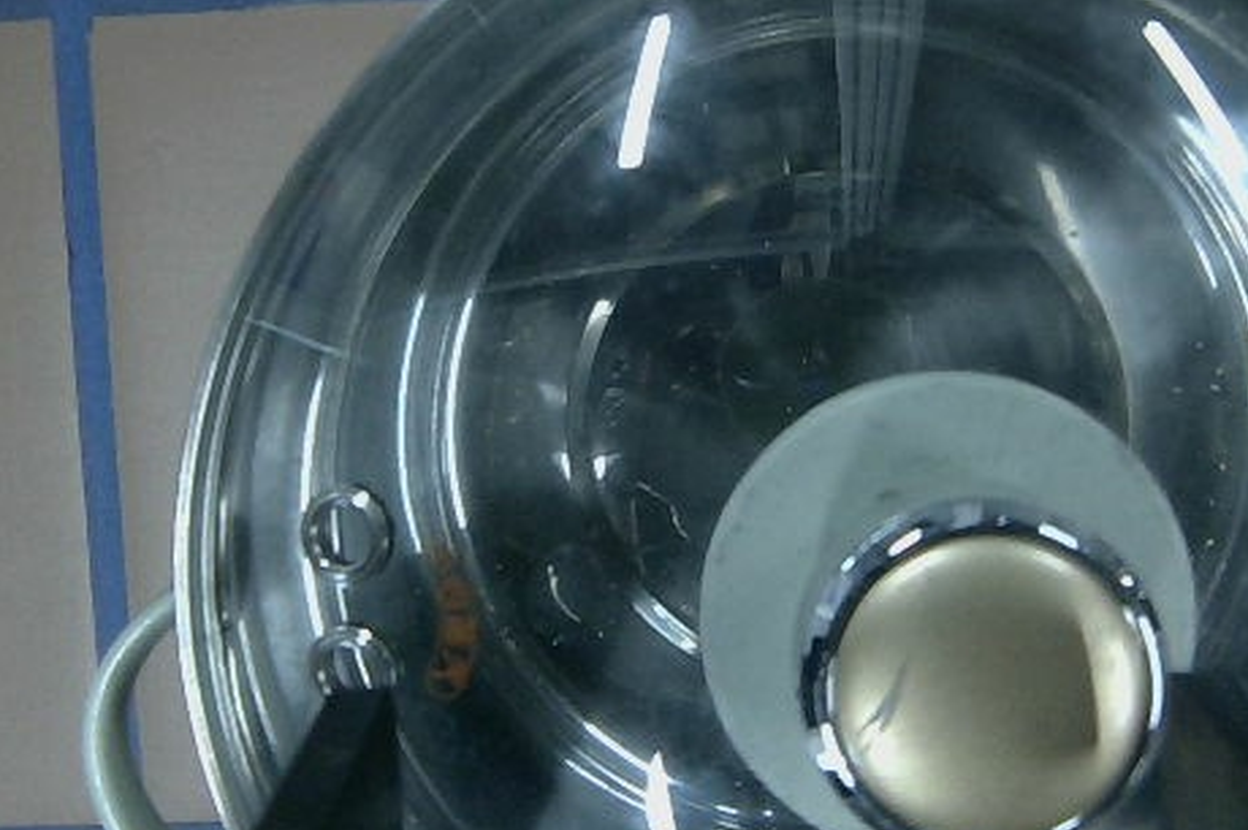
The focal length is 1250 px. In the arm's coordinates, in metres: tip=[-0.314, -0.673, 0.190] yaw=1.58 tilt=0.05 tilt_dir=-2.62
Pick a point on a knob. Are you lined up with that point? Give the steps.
Knob: pixel (983, 690)
Where the gripper would land: (771, 705)
Offset right in the picture ≈ 0.024 m
Offset up in the picture ≈ 0.009 m
Picture right, in the arm's axes = (cos(yaw), sin(yaw)) = (cos(1.58), sin(1.58)) = (-0.009, 1.000)
Picture up, in the arm's axes = (-sin(yaw), cos(yaw)) = (-1.000, -0.009)
Move = offset right · picture right + offset up · picture up = 0.024 · (-0.009, 1.000) + 0.009 · (-1.000, -0.009) = (-0.009, 0.024) m
Goal = tip + move = (-0.314, -0.673) + (-0.009, 0.024) = (-0.323, -0.649) m
Length of the move = √((-0.009)² + 0.024²) = 0.026 m
Lined up (within 0.02 m)? 0.026 ≥ 0.02, so no
